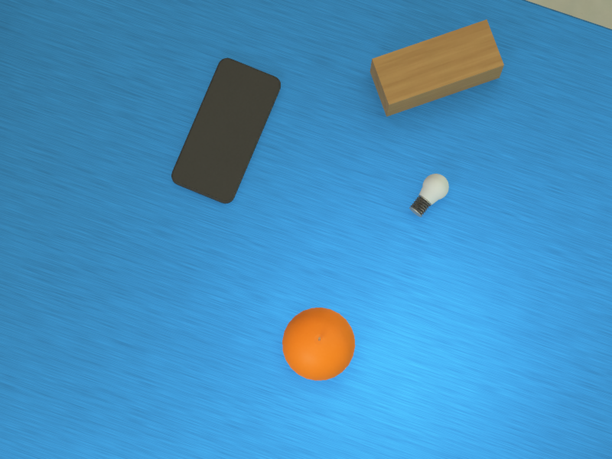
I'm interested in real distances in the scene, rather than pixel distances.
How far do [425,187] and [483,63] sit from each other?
0.14 metres

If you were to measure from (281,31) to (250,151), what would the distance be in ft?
0.44

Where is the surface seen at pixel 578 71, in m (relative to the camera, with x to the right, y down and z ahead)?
(0.288, -0.167, 2.761)

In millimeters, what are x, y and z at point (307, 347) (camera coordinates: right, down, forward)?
(1, 119, 2639)

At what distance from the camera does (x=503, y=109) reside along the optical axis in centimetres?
275.3

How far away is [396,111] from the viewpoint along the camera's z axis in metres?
2.74

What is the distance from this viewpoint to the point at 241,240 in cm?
272.6

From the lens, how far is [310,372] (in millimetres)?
2651

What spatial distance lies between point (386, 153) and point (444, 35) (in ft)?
0.46

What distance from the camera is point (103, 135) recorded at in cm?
274.3

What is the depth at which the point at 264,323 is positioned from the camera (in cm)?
271.1

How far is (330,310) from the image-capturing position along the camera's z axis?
2.67 metres

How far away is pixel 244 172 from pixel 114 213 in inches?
5.60

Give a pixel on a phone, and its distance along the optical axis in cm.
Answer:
(226, 131), 273.7 cm

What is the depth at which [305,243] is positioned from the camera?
2726mm
